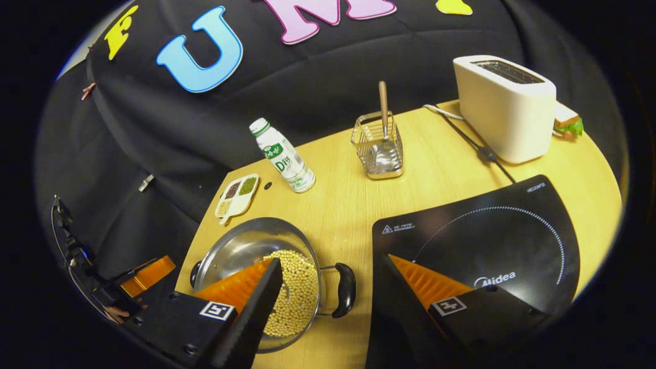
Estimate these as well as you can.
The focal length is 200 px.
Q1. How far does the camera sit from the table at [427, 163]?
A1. 35.3 cm

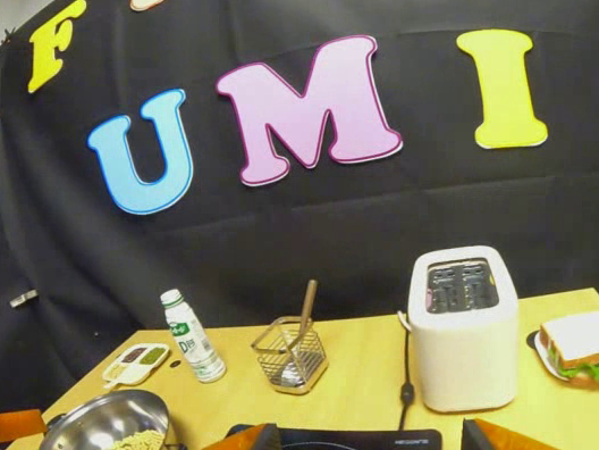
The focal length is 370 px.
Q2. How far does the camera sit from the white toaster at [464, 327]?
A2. 35.2 cm

